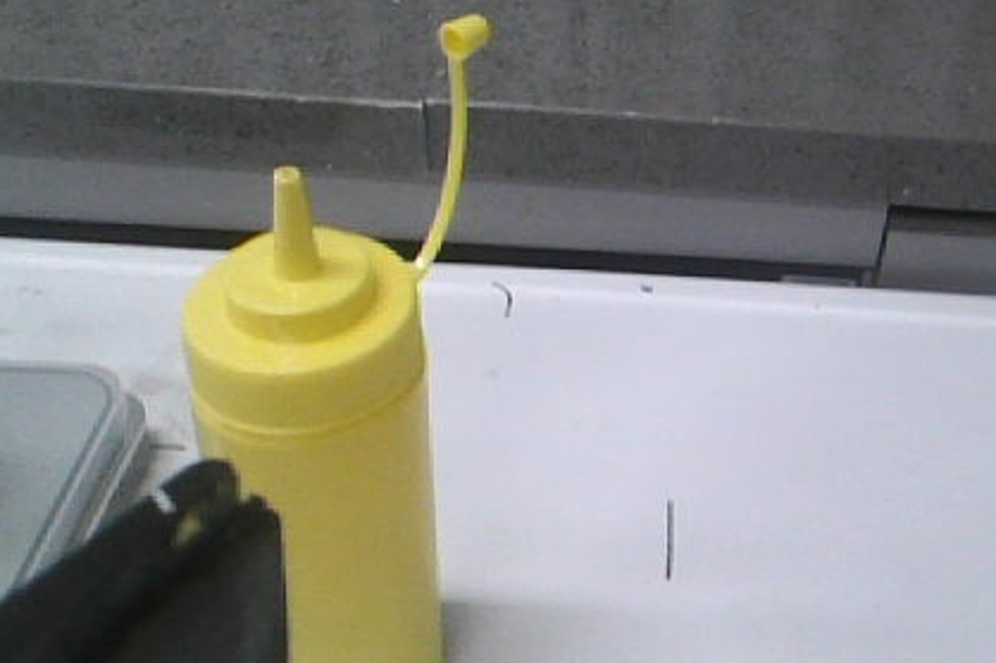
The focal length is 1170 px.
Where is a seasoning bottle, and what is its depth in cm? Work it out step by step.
Position in the image: (306, 335)
Edges: (189, 372), (424, 389)
Size in pixels = √((424 - 189)² + (389 - 372)²) = 236 px
True size ≈ 6.0 cm
Depth = focal length × true size / size in pixels = 1170 × 6.0 / 236 = 29.7 cm
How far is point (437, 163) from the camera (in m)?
0.560
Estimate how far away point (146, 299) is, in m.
0.565
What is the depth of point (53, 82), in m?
0.542
